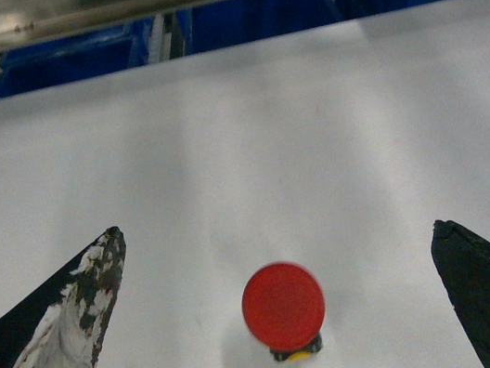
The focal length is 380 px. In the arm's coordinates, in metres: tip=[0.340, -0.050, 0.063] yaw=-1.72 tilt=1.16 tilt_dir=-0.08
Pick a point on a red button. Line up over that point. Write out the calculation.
Red button: pixel (283, 305)
Spot straight below the gripper: (298, 311)
Gap right in the picture ~ -0.008 m
Gap up in the picture ~ 0.003 m
Picture right, in the arm's axes = (cos(yaw), sin(yaw)) = (cos(-1.72), sin(-1.72)) = (-0.149, -0.989)
Picture up, in the arm's axes = (-sin(yaw), cos(yaw)) = (0.989, -0.149)
Move = gap right * picture right + gap up * picture up = -0.008 * (-0.149, -0.989) + 0.003 * (0.989, -0.149) = (0.004, 0.007) m
New position = tip + move = (0.340, -0.050) + (0.004, 0.007) = (0.344, -0.043) m
Distance to move = sqrt(0.004**2 + 0.007**2) = 0.008 m
Lined up before moving (within 0.02 m)? 0.008 < 0.02, so yes
